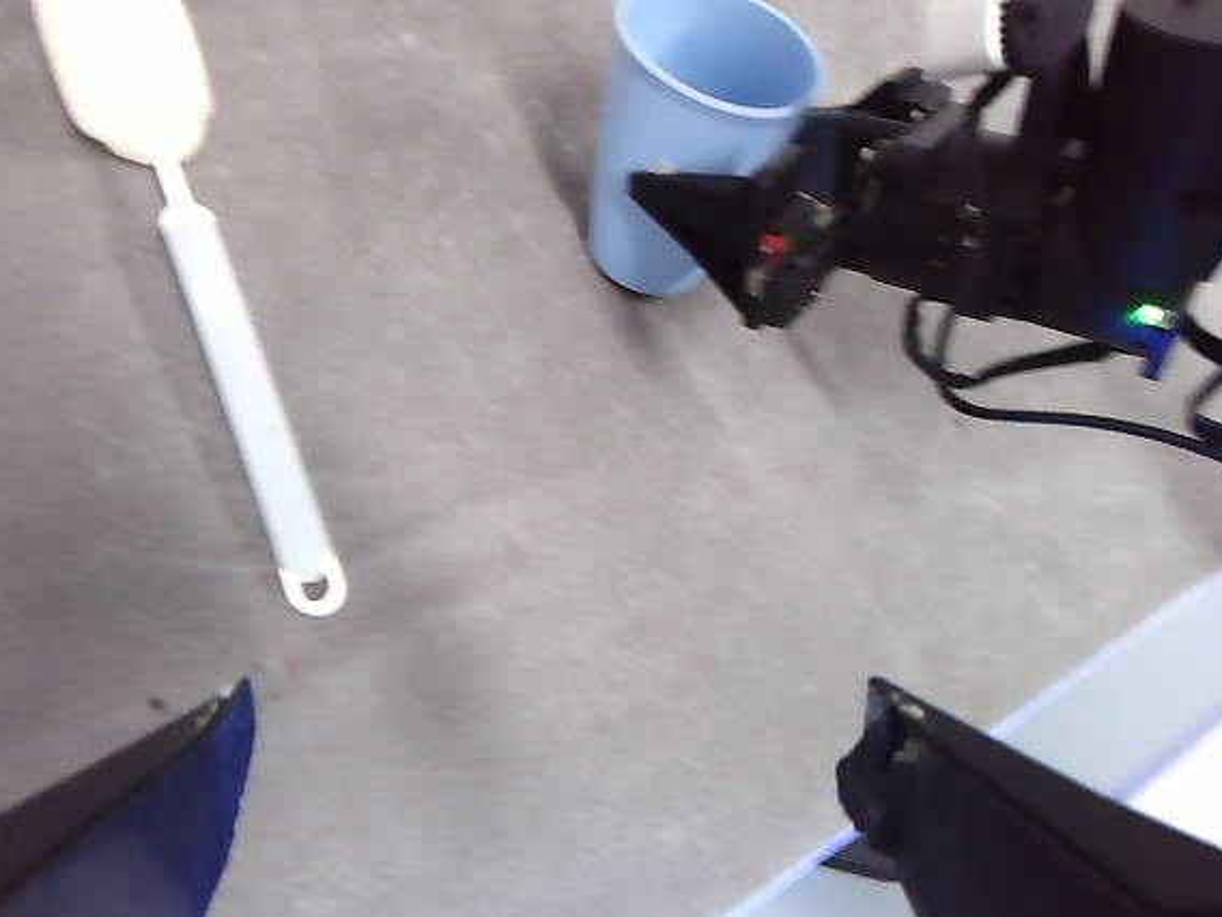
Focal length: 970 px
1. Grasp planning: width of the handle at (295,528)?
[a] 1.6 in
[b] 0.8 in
b
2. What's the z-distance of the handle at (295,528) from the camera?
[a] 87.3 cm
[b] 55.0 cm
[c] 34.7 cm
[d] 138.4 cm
c
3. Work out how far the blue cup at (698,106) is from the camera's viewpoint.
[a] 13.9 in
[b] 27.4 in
a
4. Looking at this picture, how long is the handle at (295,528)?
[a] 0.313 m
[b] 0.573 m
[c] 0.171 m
c
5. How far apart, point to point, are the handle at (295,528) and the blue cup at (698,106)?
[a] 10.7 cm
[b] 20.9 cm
b
